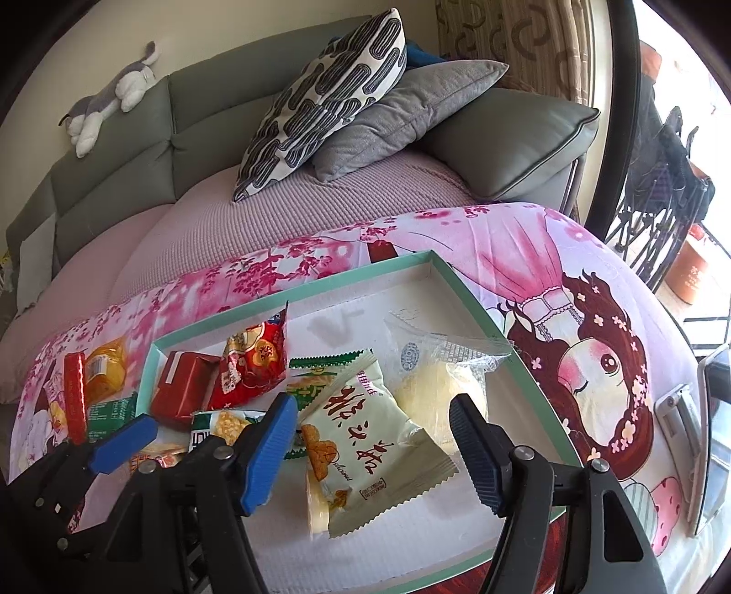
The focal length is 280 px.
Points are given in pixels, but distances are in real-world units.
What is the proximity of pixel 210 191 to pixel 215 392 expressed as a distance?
56.6 cm

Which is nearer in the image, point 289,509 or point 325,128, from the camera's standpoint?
point 289,509

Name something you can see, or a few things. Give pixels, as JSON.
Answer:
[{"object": "clear-wrapped bun", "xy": [439, 379]}, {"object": "teal-rimmed white tray", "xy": [293, 297]}]

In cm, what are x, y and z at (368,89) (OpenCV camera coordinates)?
(-0.3, -35.2, 31.6)

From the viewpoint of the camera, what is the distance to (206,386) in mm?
202

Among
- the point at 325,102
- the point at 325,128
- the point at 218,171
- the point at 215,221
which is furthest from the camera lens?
the point at 218,171

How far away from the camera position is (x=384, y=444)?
0.396 feet

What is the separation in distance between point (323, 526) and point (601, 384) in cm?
22.0

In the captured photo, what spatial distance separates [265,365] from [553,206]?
535mm

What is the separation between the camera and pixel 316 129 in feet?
1.172

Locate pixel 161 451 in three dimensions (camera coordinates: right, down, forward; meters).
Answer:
(-0.148, 0.091, 0.142)

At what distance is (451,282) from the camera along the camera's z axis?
230 millimetres

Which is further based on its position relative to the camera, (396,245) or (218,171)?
(218,171)

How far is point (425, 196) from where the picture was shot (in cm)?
39.2

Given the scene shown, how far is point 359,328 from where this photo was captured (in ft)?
0.762

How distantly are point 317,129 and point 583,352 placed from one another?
1.477 feet

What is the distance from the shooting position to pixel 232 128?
2.087 feet

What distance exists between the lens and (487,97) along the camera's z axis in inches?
13.83
